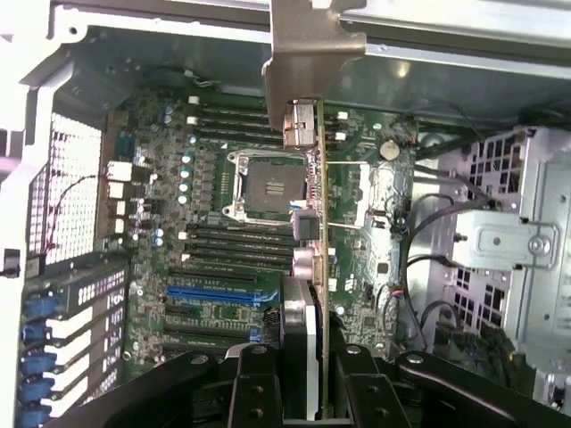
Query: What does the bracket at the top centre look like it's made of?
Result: It looks like it's made of bare, silvery metal.
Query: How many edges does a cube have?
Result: Twelve edges
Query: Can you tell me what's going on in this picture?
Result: A black gripper is holding a thin circuit card with a metal bracket above the green motherboard inside an open computer case.
Query: Identify whichever of the CPU socket at 268,183 and the spot at 508,241 lies farther from the camera. Reply in plain English.
Result: the CPU socket
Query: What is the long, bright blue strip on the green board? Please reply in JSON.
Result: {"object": "expansion card slot"}
Query: Tell me the distance between the camera and the point at 526,190. Reply in plain English.
Result: The camera is 11.4in from the point at 526,190.
